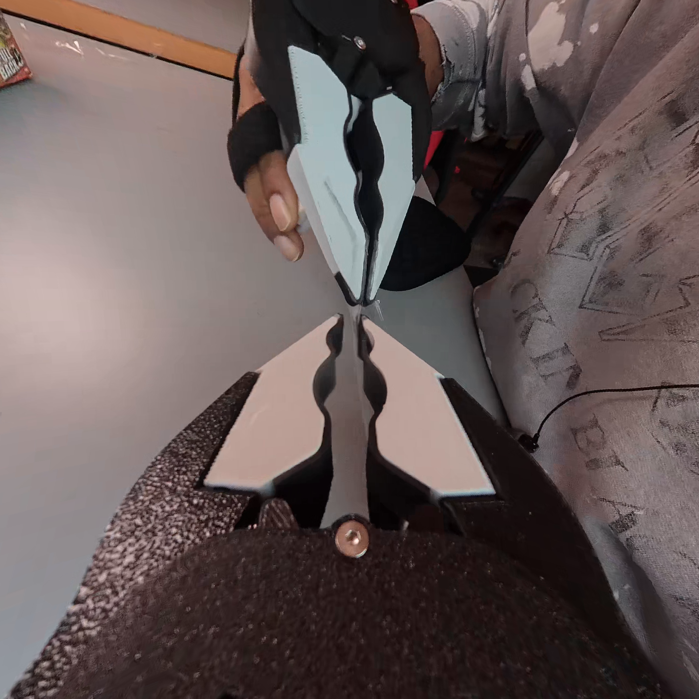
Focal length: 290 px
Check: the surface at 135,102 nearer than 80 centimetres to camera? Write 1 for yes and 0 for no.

1

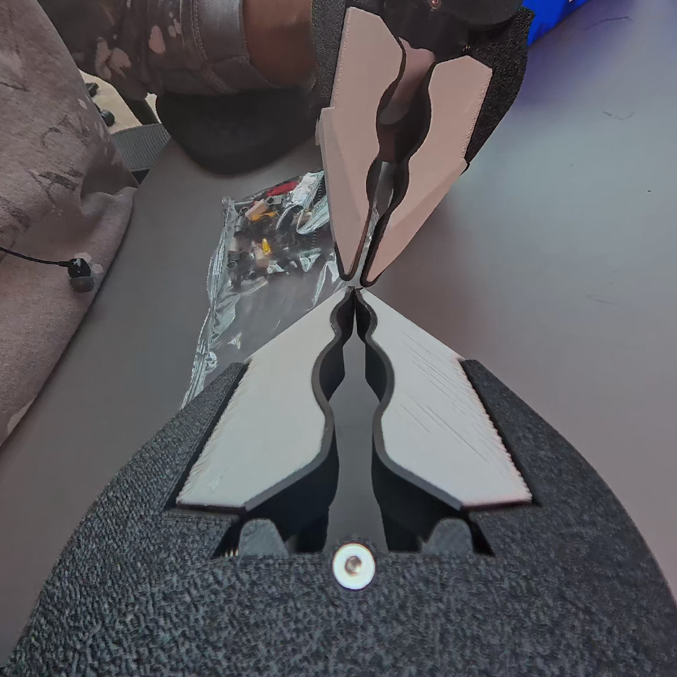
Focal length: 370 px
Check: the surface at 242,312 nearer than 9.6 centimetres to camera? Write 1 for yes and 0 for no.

0

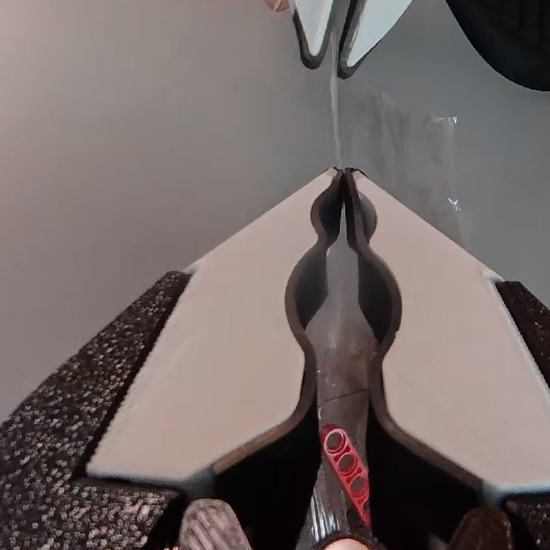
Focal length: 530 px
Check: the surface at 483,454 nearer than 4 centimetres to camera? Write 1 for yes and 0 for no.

0

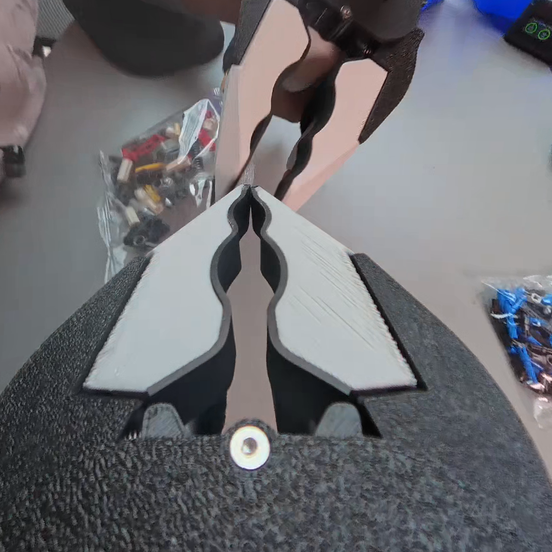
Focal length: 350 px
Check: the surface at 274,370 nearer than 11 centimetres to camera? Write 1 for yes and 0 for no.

1

